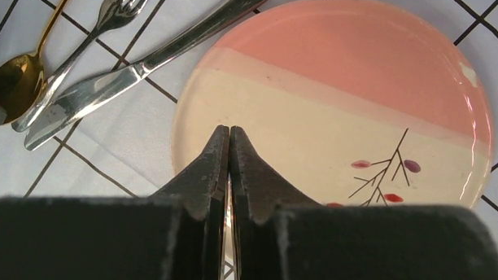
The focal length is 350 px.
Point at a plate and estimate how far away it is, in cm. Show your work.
Pixel: (346, 85)
Edge pixels: (182, 93), (488, 107)
Span in the image = √((488 - 182)² + (107 - 93)²) = 306 px
Real span ≈ 19.4 cm
Depth = focal length · real span / span in the image = 350 · 19.4 / 306 = 22.2 cm
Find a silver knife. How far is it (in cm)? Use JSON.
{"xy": [94, 91], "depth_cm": 24.9}
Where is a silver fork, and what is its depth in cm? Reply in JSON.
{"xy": [123, 2], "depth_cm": 23.4}
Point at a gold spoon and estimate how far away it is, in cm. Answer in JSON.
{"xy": [13, 87], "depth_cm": 24.7}
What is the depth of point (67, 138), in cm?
26.2
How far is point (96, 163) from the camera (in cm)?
26.5
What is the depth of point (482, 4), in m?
0.214
